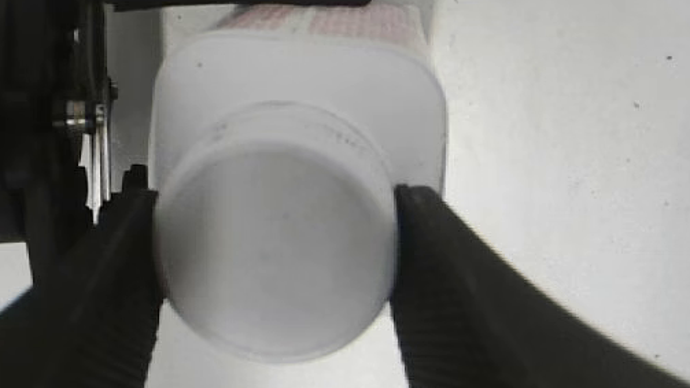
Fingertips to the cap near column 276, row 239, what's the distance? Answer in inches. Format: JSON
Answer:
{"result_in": 0.9}
